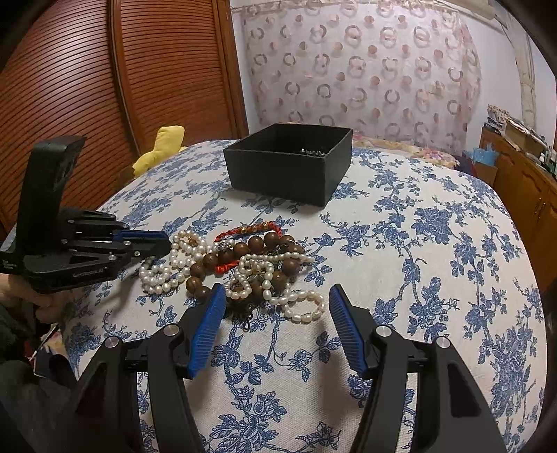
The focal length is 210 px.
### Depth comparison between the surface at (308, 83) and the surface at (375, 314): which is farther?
The surface at (308, 83).

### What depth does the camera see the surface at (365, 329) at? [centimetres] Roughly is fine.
About 8 centimeters.

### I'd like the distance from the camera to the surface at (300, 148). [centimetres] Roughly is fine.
About 31 centimeters.

